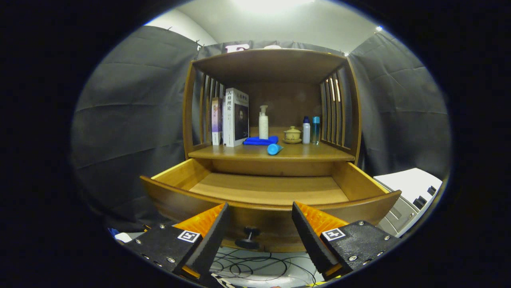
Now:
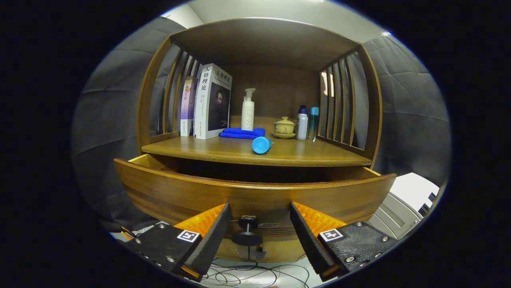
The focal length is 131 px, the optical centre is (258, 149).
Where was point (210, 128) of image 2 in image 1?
[236, 138]
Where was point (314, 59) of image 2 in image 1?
[313, 74]
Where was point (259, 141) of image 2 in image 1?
[272, 147]
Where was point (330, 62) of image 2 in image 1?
[326, 76]
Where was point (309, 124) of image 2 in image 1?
[312, 131]
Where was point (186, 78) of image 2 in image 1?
[212, 98]
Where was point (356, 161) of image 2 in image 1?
[343, 158]
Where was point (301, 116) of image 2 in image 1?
[305, 125]
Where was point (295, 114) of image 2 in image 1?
[301, 122]
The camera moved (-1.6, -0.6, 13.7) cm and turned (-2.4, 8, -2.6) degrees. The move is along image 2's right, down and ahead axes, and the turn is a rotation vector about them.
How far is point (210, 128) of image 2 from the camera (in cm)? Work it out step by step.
Same point in image 1: (236, 138)
Lens distortion: small
With the camera's turn undone = (236, 138) rotated by (2.4, -8, 2.6) degrees = (217, 131)
Shift in x = 217 - 210 = 7 px, too small to triangulate
Estimated depth: about 36.2 cm
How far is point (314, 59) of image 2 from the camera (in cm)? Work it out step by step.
Same point in image 1: (313, 74)
Lens distortion: too large to triangulate
Estimated depth: about 35.3 cm
